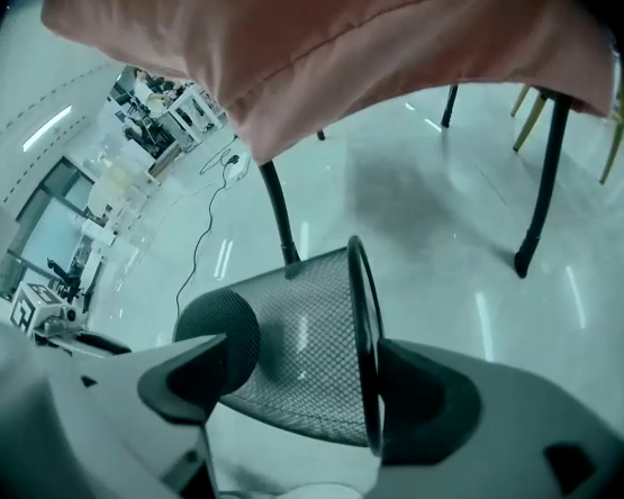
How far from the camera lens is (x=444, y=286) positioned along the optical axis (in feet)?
0.856

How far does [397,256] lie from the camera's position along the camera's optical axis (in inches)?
12.57

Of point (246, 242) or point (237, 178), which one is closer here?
point (246, 242)

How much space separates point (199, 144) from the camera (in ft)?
6.946

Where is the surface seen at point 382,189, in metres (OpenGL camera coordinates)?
(0.182, 0.155, -0.413)

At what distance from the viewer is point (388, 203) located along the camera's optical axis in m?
0.387

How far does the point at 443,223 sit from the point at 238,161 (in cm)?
92.0

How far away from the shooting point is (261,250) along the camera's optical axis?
460 millimetres

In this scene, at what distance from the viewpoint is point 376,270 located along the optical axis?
32.2 centimetres

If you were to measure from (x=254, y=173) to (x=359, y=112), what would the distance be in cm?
57.0

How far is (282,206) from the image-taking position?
0.959 feet

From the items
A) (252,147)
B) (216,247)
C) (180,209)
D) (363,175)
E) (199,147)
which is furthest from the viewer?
(199,147)

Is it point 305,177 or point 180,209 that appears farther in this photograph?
point 180,209

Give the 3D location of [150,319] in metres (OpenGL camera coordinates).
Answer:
(-0.709, -0.301, -0.527)

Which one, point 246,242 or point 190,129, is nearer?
point 246,242

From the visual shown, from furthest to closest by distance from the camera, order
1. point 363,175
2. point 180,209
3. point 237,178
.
point 180,209, point 237,178, point 363,175

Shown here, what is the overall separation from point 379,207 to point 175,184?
191.1cm

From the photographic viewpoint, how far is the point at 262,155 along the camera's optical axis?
211 millimetres

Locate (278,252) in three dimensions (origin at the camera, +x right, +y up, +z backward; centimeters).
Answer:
(-8.7, -0.7, -43.3)

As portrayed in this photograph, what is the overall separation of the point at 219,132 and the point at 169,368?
2715mm

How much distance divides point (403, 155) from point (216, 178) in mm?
962

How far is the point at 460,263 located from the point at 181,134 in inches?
160.25

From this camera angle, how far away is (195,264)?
55.8 centimetres
